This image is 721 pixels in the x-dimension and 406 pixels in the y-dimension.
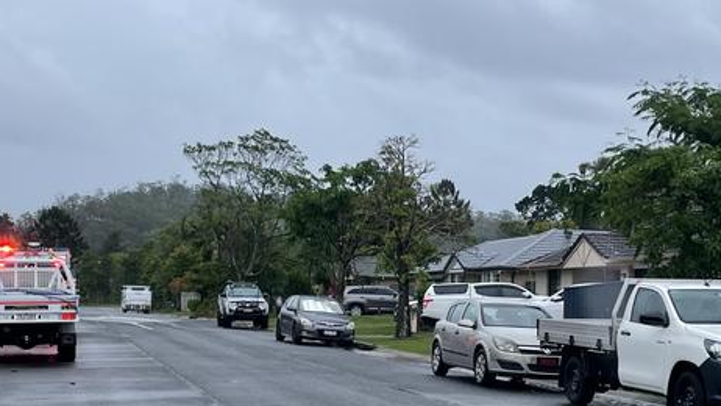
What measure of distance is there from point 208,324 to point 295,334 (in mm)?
18814

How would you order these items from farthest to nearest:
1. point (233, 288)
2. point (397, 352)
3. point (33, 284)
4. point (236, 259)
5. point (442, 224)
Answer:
point (236, 259) → point (233, 288) → point (442, 224) → point (397, 352) → point (33, 284)

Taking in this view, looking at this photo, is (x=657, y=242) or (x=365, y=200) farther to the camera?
(x=365, y=200)

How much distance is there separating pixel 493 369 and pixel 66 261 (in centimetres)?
1061

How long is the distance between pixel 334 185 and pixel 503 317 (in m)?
29.5

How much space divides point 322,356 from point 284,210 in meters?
28.3

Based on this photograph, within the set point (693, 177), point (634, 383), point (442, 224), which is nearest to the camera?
point (634, 383)

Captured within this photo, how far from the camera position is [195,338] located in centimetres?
3357

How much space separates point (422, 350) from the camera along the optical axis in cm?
2900

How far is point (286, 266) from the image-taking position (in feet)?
220

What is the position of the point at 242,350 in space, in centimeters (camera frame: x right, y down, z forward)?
(-303, 379, 2752)

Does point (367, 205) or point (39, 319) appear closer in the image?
point (39, 319)

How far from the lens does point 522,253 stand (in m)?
51.5

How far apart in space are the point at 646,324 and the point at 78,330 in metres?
27.9

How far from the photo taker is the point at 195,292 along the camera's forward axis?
235 feet

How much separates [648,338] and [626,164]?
809 cm

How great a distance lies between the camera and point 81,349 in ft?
88.9

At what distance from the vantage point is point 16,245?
2516 cm

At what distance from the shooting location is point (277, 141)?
209ft

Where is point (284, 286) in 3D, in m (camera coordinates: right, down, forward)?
(-4.69, 5.18, 66.35)

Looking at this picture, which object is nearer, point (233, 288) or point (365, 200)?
point (365, 200)

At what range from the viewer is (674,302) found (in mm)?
13729

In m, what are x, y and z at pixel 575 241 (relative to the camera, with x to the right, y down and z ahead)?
(9.38, 1.67, 46.38)
